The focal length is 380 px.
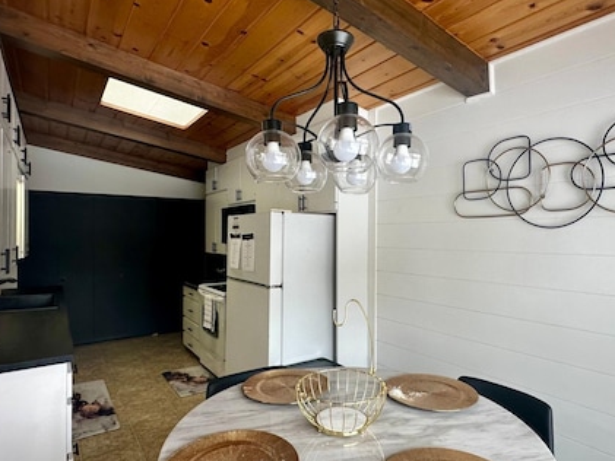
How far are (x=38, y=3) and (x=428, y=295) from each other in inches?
111

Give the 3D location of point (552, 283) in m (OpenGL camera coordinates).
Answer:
(1.20, -0.26, -1.79)

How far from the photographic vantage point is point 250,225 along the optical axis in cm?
325

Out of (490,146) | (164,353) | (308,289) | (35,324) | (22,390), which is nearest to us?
(22,390)

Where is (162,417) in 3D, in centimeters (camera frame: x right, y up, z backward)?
(-113, -149, -307)

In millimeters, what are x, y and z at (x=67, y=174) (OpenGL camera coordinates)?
(-3141, 735, -5273)

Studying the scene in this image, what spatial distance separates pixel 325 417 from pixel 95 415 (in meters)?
2.68

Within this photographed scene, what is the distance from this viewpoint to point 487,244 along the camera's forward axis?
2.09 metres

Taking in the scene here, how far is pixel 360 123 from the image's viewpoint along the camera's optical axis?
1261 millimetres

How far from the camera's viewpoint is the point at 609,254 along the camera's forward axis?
5.24ft

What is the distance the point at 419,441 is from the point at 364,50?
1978 mm

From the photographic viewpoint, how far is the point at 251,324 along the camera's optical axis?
3125 millimetres

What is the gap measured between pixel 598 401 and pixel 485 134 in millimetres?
1432

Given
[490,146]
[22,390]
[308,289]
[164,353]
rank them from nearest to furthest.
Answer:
[22,390] → [490,146] → [308,289] → [164,353]

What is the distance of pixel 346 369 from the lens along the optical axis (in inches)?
72.5

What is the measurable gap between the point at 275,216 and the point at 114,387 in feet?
7.79

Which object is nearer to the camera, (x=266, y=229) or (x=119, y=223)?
(x=266, y=229)

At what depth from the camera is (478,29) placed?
1.86 metres

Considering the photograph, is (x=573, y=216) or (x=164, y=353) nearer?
(x=573, y=216)

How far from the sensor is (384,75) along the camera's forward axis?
8.02 ft

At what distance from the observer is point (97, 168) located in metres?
5.45

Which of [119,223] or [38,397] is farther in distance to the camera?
[119,223]

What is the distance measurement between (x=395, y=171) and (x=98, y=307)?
5.11m
